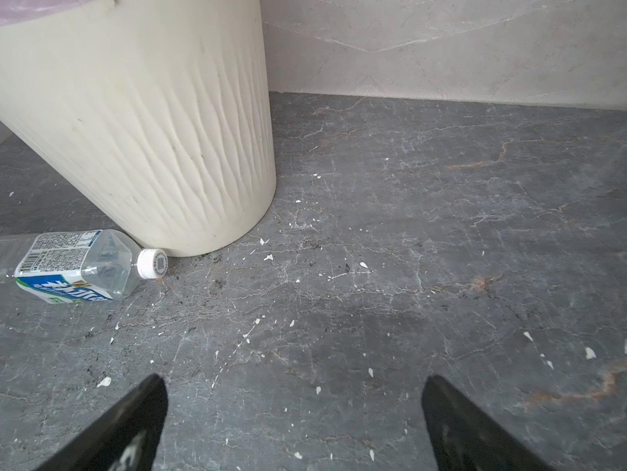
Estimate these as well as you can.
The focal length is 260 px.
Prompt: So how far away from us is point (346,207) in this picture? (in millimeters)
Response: about 354 millimeters

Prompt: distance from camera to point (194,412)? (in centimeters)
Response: about 22.9 centimeters

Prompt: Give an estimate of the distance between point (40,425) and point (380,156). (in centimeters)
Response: about 48.1 centimeters

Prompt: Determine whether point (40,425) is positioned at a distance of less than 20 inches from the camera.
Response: yes

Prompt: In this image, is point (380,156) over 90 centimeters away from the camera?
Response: no

